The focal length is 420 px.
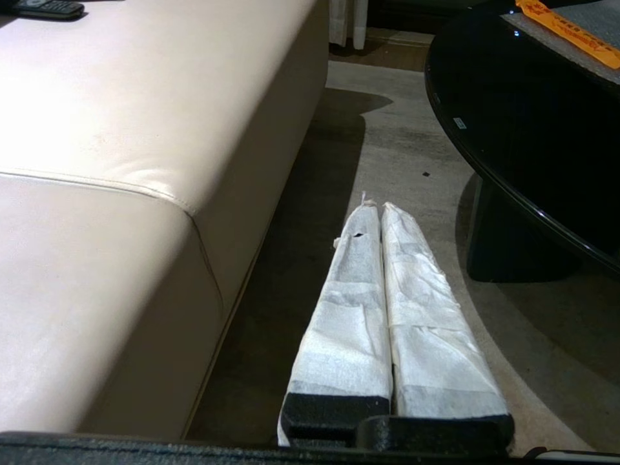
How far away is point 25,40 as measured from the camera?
0.712 meters

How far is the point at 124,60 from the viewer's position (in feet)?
2.171

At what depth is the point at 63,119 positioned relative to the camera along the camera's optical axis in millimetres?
558

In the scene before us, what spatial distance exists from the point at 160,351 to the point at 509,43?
28.69 inches

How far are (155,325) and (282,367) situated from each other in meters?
0.400

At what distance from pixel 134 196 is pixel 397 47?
4.878 ft

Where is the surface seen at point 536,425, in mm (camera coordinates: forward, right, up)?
(682, 388, -332)

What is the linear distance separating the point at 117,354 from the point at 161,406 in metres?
0.133

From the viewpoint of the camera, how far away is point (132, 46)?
0.690m

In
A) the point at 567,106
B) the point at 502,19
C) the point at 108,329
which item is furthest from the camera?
the point at 502,19

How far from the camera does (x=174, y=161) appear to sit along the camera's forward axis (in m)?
0.502

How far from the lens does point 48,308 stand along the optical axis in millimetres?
368

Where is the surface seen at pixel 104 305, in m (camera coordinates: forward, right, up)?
(0.372, -0.177, -0.063)

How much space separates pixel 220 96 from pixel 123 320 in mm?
350

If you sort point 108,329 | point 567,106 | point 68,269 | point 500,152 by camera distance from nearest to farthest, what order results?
1. point 108,329
2. point 68,269
3. point 500,152
4. point 567,106

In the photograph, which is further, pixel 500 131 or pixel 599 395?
pixel 599 395

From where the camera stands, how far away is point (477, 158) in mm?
492

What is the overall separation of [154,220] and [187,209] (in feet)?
0.127

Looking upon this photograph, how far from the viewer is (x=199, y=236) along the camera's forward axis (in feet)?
1.617

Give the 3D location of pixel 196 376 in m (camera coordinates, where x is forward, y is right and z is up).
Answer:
(0.553, -0.148, -0.189)

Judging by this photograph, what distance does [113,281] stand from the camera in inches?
15.32

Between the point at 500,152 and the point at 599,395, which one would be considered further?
the point at 599,395

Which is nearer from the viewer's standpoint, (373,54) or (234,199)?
(234,199)
